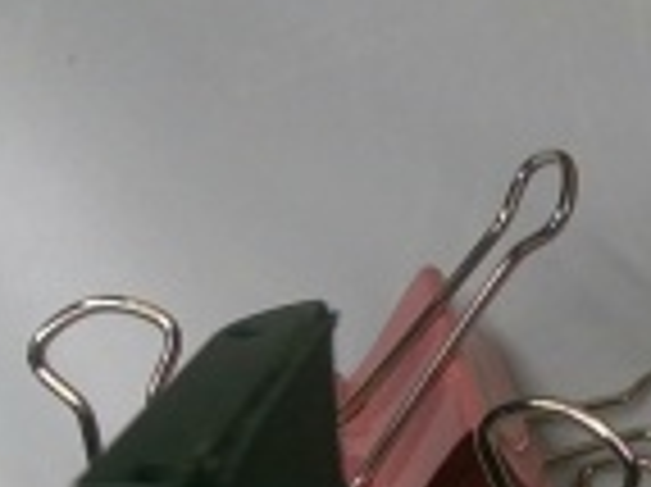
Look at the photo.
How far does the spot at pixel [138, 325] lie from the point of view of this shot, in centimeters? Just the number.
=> 18.2
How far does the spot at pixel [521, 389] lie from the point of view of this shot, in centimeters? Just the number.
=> 15.1
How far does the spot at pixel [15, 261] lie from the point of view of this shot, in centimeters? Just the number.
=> 20.2
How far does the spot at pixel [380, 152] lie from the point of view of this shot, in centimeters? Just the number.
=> 19.5
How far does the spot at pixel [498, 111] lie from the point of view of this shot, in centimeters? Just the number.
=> 19.4
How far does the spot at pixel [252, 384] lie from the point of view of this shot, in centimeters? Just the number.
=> 8.0
